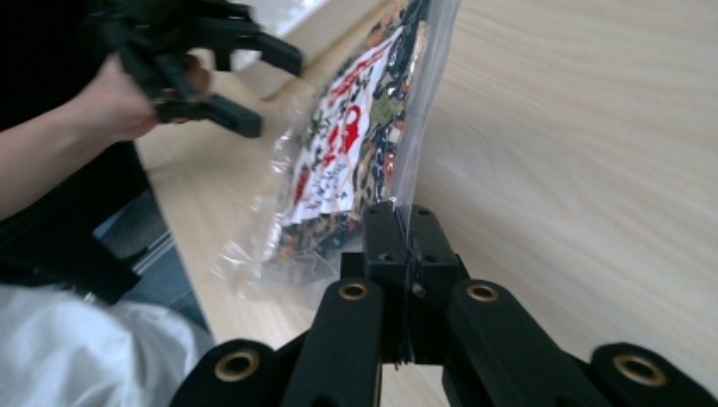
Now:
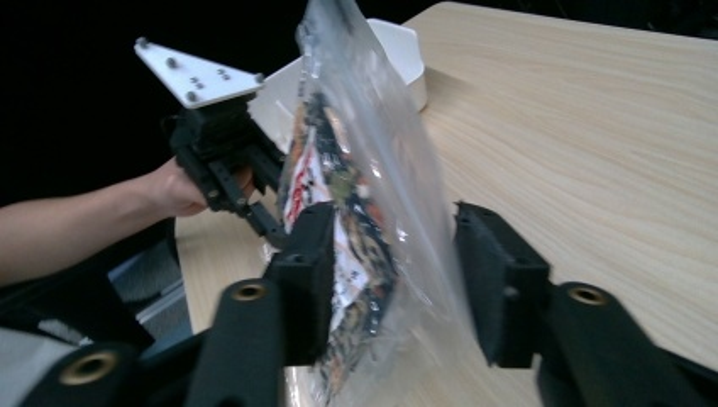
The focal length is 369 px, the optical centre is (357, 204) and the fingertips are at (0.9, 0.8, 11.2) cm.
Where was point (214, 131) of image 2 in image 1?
[155, 14]
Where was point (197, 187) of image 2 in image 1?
[145, 95]
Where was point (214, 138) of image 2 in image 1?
[157, 22]
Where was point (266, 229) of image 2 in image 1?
[235, 117]
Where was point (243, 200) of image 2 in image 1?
[194, 98]
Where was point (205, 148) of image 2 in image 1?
[154, 39]
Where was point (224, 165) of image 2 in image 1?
[175, 59]
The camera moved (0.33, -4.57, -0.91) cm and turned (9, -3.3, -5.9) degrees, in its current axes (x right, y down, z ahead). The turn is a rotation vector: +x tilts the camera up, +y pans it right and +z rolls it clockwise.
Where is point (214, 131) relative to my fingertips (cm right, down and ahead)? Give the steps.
Same point in image 1: (155, 14)
Lens distortion: small
With the camera's turn undone = (155, 14) rotated by (-9, 3.3, 5.9) degrees = (210, 70)
Shift in y = 70 - 131 = -61 px
Pixels from centre = 70 - 204 = -134 px
Depth = (focal length * move down - pixels from centre * move ahead) / shift = (369 * (-4.57) - (-134) * (-0.91)) / (-61) = (-1686.33 - 121.94) / (-61) = -1808.27 / (-61) = 29.6 cm
Right of the camera = (x - centre x) * depth / focal length = (214 - 357) * 29.6 / 369 = -11.5 cm
Down from the camera = (y - centre y) * depth / focal length = (131 - 204) * 29.6 / 369 = -5.9 cm
Offset = (right, down, depth) - fingertips = (-11.5, -5.9, 29.6) - (0.9, 0.8, 11.2) = (-12.4, -6.7, 18.4) cm
If I closed now, would that point be between the fingertips? no
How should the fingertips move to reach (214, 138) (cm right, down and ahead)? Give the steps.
Same point in image 1: (157, 22)
Lens distortion: small
With the camera's turn undone = (157, 22) rotated by (-9, 3.3, 5.9) degrees = (210, 77)
Shift in y = 77 - 138 = -61 px
Pixels from centre = 77 - 204 = -127 px
Depth = (focal length * move down - pixels from centre * move ahead) / shift = (369 * (-4.57) - (-127) * (-0.91)) / (-61) = (-1686.33 - 115.57) / (-61) = -1801.9 / (-61) = 29.5 cm
Right of the camera = (x - centre x) * depth / focal length = (214 - 357) * 29.5 / 369 = -11.4 cm
Down from the camera = (y - centre y) * depth / focal length = (138 - 204) * 29.5 / 369 = -5.3 cm
Offset = (right, down, depth) - fingertips = (-11.4, -5.3, 29.5) - (0.9, 0.8, 11.2) = (-12.3, -6.1, 18.3) cm
If I closed now, would that point be between the fingertips? no
